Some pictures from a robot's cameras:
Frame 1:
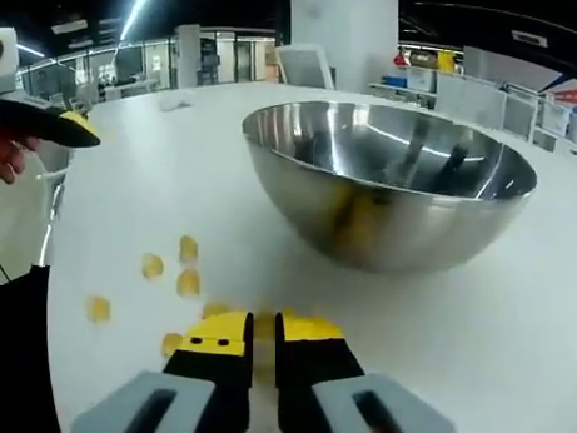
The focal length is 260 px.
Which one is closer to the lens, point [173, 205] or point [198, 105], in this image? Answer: point [173, 205]
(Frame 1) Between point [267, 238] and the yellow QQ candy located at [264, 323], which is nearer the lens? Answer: the yellow QQ candy located at [264, 323]
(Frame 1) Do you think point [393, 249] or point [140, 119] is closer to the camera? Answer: point [393, 249]
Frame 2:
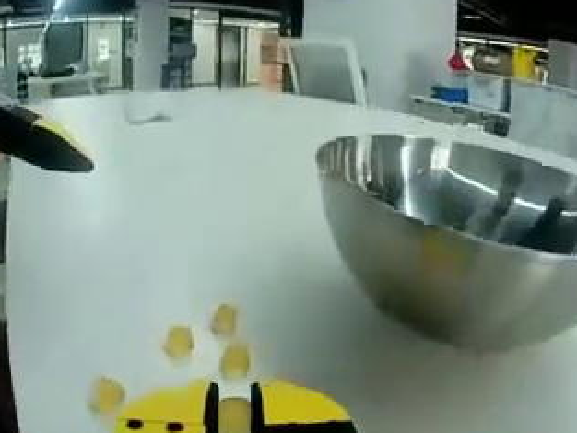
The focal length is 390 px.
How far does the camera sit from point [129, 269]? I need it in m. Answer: 0.242 metres
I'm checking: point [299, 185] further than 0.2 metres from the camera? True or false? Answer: true
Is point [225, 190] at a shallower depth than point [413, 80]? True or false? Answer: true
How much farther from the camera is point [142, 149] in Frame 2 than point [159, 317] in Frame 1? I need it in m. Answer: 0.430 metres
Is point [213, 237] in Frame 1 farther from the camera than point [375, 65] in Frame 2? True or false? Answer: false
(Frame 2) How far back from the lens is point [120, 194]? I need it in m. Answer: 0.371 metres
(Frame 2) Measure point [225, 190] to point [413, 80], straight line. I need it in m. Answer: 2.966 metres
